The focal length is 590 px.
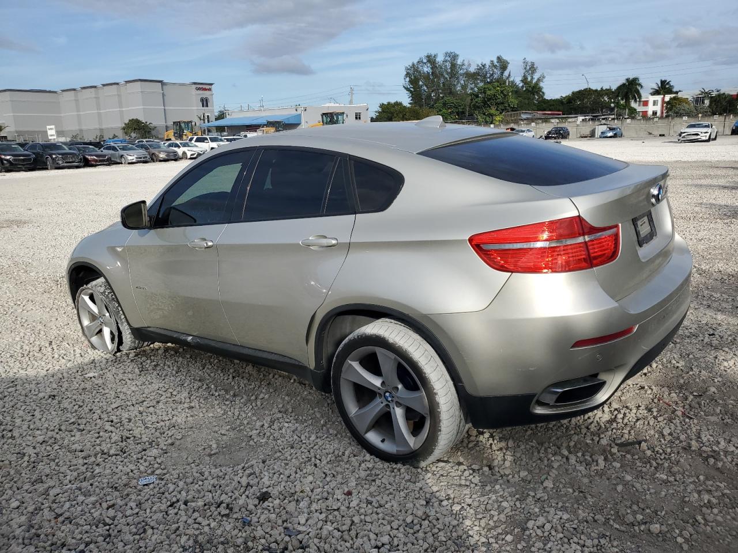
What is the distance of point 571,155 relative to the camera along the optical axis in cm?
332

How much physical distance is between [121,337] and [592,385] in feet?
11.4

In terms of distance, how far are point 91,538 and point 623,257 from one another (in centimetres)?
265

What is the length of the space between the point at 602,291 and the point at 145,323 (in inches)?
123

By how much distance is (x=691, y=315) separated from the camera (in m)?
4.84

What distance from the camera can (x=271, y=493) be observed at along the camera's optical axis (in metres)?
2.87

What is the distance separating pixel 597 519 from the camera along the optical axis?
2.55 metres

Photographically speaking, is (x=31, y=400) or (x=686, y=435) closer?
(x=686, y=435)

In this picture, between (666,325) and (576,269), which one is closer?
(576,269)

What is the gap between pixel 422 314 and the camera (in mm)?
2623

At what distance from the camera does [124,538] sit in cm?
260

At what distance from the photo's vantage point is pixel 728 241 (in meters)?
7.57

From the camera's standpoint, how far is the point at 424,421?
2.91 meters

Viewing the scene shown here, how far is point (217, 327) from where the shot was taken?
3674 mm

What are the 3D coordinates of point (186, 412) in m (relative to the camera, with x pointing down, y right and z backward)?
(0.86, -1.15, -3.76)

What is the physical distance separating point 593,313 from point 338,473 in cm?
148

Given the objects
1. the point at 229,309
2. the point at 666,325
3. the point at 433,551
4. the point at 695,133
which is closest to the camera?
the point at 433,551

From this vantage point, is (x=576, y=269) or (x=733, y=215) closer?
(x=576, y=269)

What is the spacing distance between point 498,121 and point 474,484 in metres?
80.8

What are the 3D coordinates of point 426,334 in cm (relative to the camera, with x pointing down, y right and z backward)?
(26, 26, -267)

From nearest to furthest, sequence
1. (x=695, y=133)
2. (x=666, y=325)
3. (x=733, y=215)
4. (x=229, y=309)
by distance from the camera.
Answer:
(x=666, y=325) < (x=229, y=309) < (x=733, y=215) < (x=695, y=133)

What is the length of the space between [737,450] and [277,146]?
115 inches

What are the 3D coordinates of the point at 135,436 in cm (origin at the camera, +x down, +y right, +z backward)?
(94, -137, -347)
